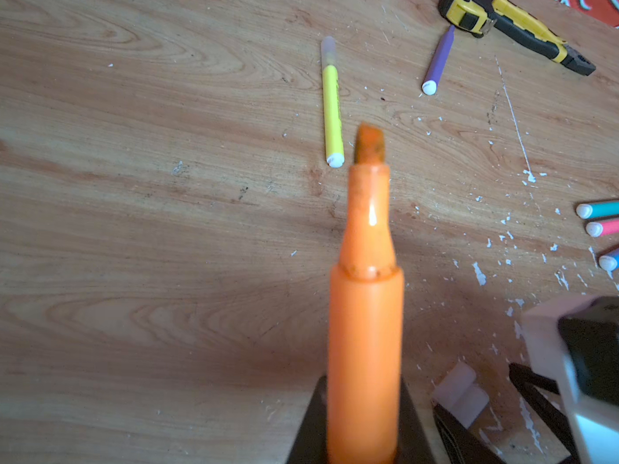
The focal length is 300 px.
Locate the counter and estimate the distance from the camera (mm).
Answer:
(107, 242), 216 mm

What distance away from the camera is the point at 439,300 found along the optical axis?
236 millimetres

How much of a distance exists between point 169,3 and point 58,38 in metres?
0.091

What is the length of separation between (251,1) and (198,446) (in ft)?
1.175

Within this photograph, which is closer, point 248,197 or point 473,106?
point 248,197

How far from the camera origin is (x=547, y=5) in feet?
1.394

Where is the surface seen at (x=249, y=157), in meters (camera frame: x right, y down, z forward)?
(-0.046, -0.057, 0.251)

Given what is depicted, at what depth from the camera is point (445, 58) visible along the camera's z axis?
318mm

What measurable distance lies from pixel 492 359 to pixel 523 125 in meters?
0.262

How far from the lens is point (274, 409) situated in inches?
7.78

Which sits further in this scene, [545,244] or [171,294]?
[545,244]

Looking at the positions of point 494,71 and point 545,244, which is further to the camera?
point 494,71

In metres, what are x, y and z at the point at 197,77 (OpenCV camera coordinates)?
(-0.094, -0.125, 0.268)

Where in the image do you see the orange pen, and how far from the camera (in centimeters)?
(365, 315), 5.5 centimeters

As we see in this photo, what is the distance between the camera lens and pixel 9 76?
24.3cm

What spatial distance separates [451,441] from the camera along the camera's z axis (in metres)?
0.176

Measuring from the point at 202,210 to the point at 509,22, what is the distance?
0.452 m

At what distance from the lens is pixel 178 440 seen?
0.615ft

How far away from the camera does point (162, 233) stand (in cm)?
22.3
